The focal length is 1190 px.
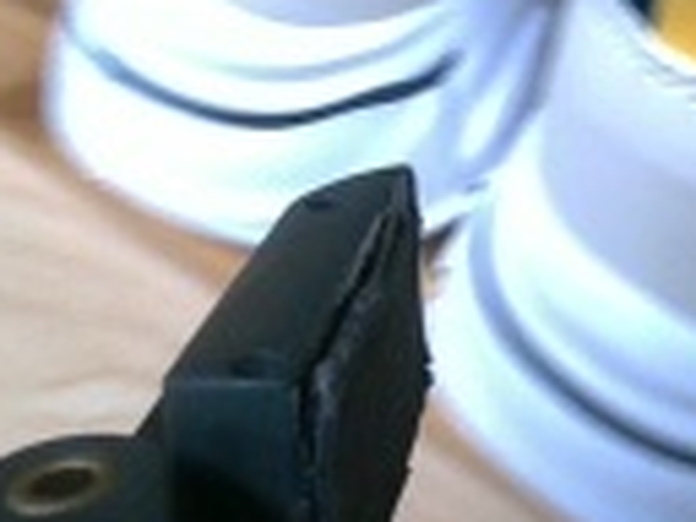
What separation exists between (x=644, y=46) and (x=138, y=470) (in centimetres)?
7.7

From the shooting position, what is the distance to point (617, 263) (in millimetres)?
142

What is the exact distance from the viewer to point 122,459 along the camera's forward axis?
0.073m

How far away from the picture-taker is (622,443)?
149 mm

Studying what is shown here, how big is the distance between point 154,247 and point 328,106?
0.171 feet

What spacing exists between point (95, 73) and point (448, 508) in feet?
0.283

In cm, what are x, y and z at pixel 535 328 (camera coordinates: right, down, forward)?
(2.5, 0.9, 15.2)

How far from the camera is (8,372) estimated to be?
0.209m

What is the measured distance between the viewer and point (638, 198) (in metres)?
0.134

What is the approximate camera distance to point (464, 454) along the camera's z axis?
187mm

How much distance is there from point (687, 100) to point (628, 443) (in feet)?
0.156

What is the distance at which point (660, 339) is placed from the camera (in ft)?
0.463

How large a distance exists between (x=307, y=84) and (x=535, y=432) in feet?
0.200

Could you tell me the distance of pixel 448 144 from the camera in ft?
0.619

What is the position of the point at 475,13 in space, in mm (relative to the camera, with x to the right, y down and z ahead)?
(20, -38, 179)

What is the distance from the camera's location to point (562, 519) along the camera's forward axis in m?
0.178

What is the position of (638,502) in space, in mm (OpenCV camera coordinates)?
(38, 32, 152)

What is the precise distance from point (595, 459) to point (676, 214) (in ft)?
0.122
